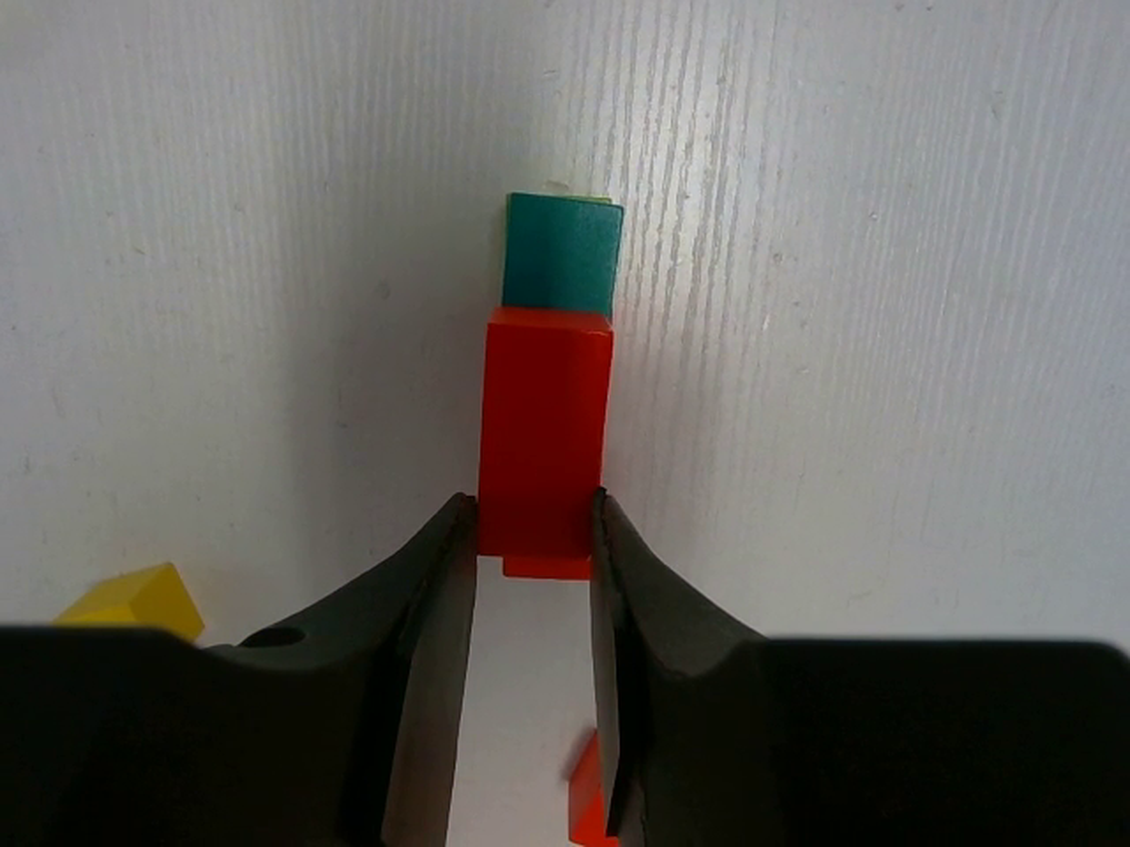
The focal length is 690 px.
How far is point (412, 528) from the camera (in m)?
0.21
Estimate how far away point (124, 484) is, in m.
0.21
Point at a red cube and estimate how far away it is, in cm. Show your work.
Location: (548, 353)
Opposite edges: (483, 430), (603, 437)
Size in pixels = sqrt((603 - 483)^2 + (437 - 430)^2) = 120 px
True size ≈ 2.4 cm
Distance = focal length * true size / size in pixels = 690 * 2.4 / 120 = 13.8 cm
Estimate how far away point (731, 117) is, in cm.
17.9
